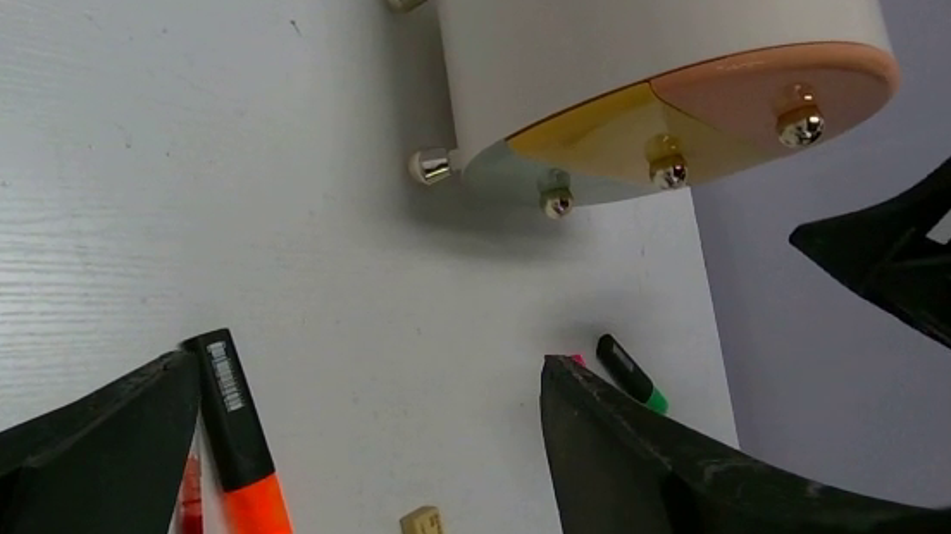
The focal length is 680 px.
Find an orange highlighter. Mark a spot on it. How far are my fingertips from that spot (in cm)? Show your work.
Where the fingertips would meet: at (365, 369), depth ~ 14.9 cm
Orange highlighter: at (240, 450), depth ~ 31.2 cm
Ahead = object depth - fingertip depth = 31.2 - 14.9 = 16.3 cm
Right of the fingertips ~ -6.4 cm
Down from the fingertips ~ 5.6 cm
Total distance = sqrt(ahead**2 + right**2 + down**2) = sqrt(16.3**2 + (-6.4)**2 + 5.6**2) = 18.4 cm
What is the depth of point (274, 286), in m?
0.360
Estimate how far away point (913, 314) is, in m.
0.348
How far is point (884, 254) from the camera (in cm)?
40.7
